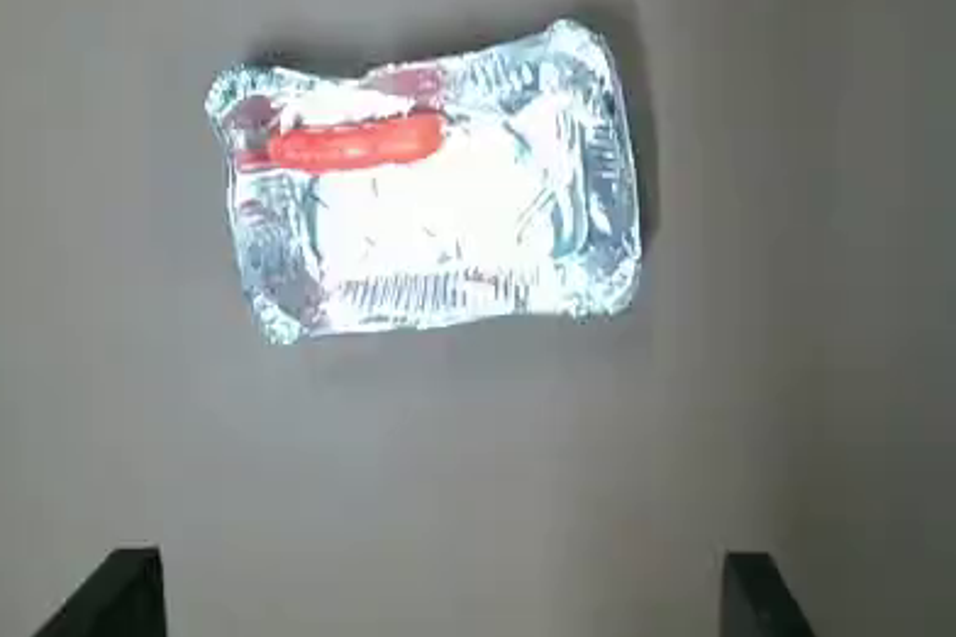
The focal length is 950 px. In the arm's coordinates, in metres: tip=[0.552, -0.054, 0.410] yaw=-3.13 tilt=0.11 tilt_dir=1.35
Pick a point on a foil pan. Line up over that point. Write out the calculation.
Foil pan: pixel (459, 186)
Where the gripper would land: (513, 191)
Gap right in the picture ≈ -0.031 m
Gap up in the picture ≈ 0.002 m
Picture right, in the arm's axes = (cos(yaw), sin(yaw)) = (cos(-3.13), sin(-3.13)) = (-1.000, -0.012)
Picture up, in the arm's axes = (-sin(yaw), cos(yaw)) = (0.012, -1.000)
Move = gap right · picture right + gap up · picture up = -0.031 · (-1.000, -0.012) + 0.002 · (0.012, -1.000) = (0.031, -0.002) m
New position = tip + move = (0.552, -0.054) + (0.031, -0.002) = (0.583, -0.056) m
Length of the move = √(0.031² + (-0.002)²) = 0.031 m
Lined up before the move (within 0.02 m)? 0.031 ≥ 0.02, so no
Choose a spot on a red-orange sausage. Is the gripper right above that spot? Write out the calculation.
Red-orange sausage: pixel (401, 137)
Where the gripper would land: (513, 191)
Gap right in the picture ≈ -0.063 m
Gap up in the picture ≈ 0.030 m
Picture right, in the arm's axes = (cos(yaw), sin(yaw)) = (cos(-3.13), sin(-3.13)) = (-1.000, -0.012)
Picture up, in the arm's axes = (-sin(yaw), cos(yaw)) = (0.012, -1.000)
Move = gap right · picture right + gap up · picture up = -0.063 · (-1.000, -0.012) + 0.030 · (0.012, -1.000) = (0.063, -0.029) m
New position = tip + move = (0.552, -0.054) + (0.063, -0.029) = (0.615, -0.083) m
Length of the move = √(0.063² + (-0.029)²) = 0.069 m
Lined up (within 0.02 m)? 0.069 ≥ 0.02, so no
